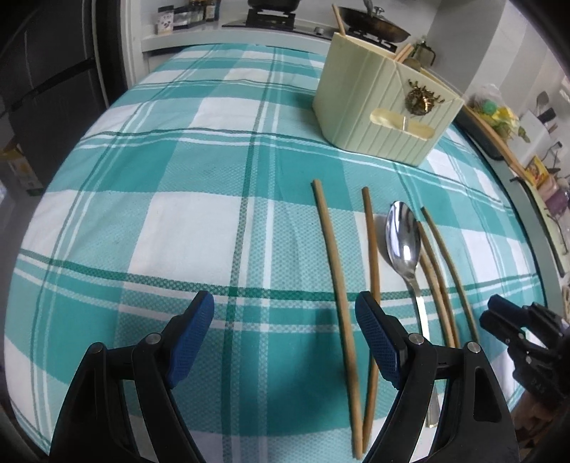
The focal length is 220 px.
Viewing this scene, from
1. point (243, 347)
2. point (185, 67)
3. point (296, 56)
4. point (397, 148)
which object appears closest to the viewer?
point (243, 347)

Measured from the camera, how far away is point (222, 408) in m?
0.096

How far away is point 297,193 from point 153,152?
0.503 ft

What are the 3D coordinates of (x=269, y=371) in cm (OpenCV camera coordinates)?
(-0.8, 8.1, 11.4)

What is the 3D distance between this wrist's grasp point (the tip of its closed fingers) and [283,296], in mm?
11

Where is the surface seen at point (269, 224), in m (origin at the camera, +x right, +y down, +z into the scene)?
(-0.010, -0.009, 0.166)

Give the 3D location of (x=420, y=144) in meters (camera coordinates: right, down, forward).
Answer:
(0.172, -0.116, 0.220)

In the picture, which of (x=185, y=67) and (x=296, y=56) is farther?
(x=296, y=56)

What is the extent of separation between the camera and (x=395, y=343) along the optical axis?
0.070 meters

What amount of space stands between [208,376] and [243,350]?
0.028 metres

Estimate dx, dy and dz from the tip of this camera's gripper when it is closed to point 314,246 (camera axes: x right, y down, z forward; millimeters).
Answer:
(24, -27, 33)

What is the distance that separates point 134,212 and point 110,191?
45mm

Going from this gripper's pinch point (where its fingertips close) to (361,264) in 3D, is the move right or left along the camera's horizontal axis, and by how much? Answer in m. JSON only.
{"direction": "right", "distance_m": 0.061}

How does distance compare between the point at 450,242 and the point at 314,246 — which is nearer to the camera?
the point at 314,246

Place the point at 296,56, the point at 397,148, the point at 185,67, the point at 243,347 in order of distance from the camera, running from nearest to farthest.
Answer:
the point at 243,347
the point at 397,148
the point at 185,67
the point at 296,56

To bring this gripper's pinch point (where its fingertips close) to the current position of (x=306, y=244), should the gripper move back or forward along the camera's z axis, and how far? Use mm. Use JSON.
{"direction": "forward", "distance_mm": 33}

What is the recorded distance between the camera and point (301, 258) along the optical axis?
0.511 ft

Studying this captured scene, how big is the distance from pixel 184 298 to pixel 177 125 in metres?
0.199

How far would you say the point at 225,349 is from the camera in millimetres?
117

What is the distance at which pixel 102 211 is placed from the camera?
0.144m

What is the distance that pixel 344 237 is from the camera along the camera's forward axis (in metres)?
0.173

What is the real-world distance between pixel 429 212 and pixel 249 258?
0.206 meters

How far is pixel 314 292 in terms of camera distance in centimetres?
14.6

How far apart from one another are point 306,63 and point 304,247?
0.503 meters

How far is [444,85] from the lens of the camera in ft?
0.607

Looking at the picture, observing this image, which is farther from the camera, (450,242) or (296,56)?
(296,56)

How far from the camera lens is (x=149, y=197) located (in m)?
0.160
